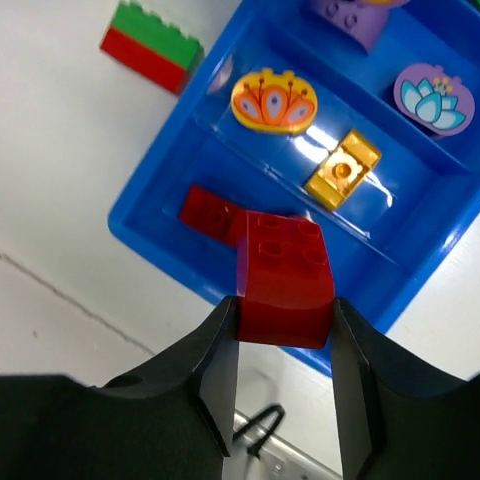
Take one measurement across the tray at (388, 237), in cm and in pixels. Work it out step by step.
Actual size ≈ 19.4 cm
Opposite edges: (231, 19), (478, 211)
Size in the image = √((478 - 231)² + (211 - 19)²) = 313 px
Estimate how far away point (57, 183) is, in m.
0.332
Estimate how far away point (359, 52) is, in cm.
30.9
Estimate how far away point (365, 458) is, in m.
0.078
